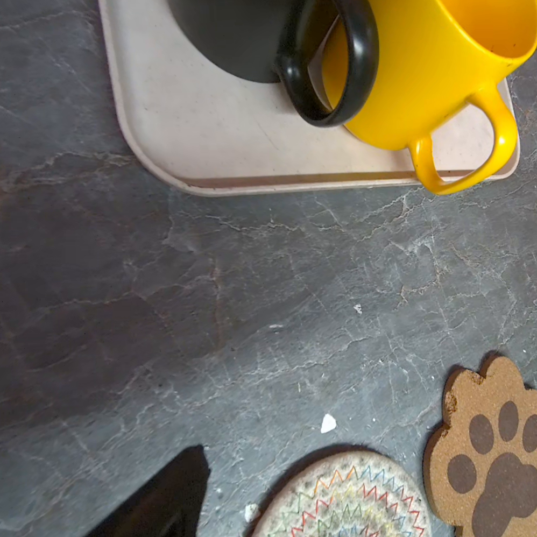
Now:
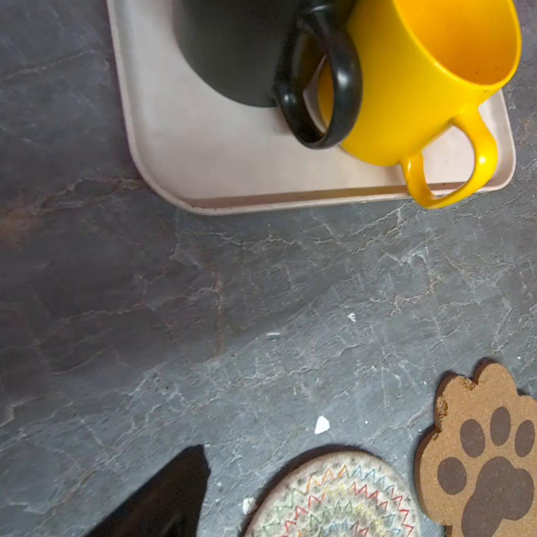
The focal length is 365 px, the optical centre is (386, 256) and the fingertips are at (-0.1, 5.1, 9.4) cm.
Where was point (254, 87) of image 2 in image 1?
[255, 58]
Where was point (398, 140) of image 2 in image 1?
[409, 120]
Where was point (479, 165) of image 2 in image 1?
[498, 146]
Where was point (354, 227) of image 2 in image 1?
[359, 214]
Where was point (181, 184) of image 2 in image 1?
[175, 161]
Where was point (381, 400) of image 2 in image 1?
[389, 396]
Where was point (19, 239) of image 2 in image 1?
out of view
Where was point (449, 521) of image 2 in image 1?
[460, 521]
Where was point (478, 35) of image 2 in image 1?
[494, 10]
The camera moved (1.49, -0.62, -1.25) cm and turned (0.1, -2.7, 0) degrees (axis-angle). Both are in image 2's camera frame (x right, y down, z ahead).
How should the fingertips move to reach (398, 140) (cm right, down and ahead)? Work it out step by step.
Same point in image 1: (409, 120)
Lens distortion: small
Corrected for the turn = (409, 120) rotated by (-0.1, 2.7, 0) degrees = (426, 120)
Parallax in x = 426 − 398 = 28 px
Pixels from centre = 426 − 386 = 40 px
Depth = (focal length × move right − pixels from centre × move ahead) / parallax = (365 × 1.49 − 40 × (-1.25)) / 28 = (543.85 − (-50)) / 28 = 593.85 / 28 = 21.2 cm
Right of the camera ≈ 0.7 cm
Down from the camera ≈ -6.3 cm
From the fingertips = (right, down, depth) − fingertips = (0.7, -6.3, 21.2) − (-0.1, 5.1, 9.4) = (0.8, -11.4, 11.8) cm
Between the fingers? no
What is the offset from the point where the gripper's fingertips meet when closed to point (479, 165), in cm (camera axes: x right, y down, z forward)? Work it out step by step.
Same point in image 1: (498, 146)
Lens distortion: small
Corrected for the turn = (498, 146) rotated by (-0.1, 2.7, 0) degrees = (517, 145)
Parallax in x = 517 − 479 = 38 px
Pixels from centre = 517 − 386 = 131 px
Depth = (focal length × move right − pixels from centre × move ahead) / parallax = (365 × 1.49 − 131 × (-1.25)) / 38 = (543.85 − (-163.75)) / 38 = 707.6 / 38 = 18.6 cm
Right of the camera ≈ 4.7 cm
Down from the camera ≈ -4.3 cm
From the fingertips = (right, down, depth) − fingertips = (4.7, -4.3, 18.6) − (-0.1, 5.1, 9.4) = (4.8, -9.4, 9.2) cm
Between the fingers? no
